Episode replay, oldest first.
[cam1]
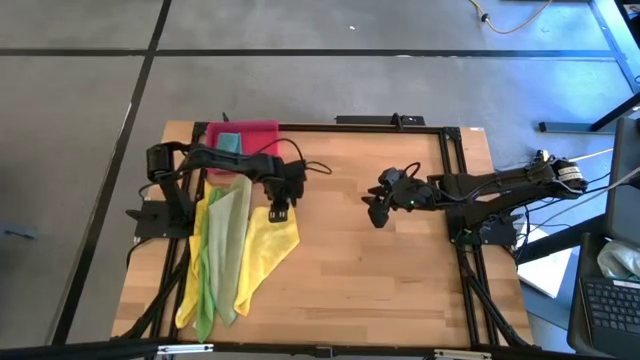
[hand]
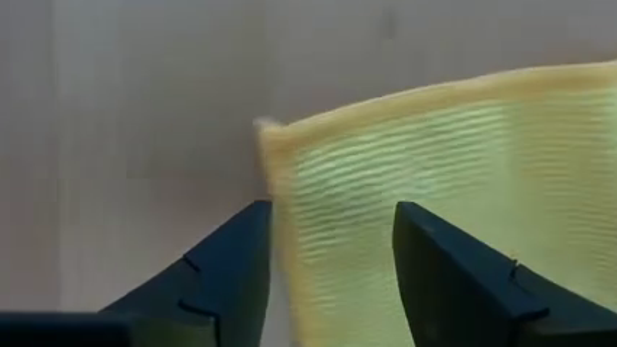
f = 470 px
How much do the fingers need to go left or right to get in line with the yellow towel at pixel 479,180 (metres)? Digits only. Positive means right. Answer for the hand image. 0.037
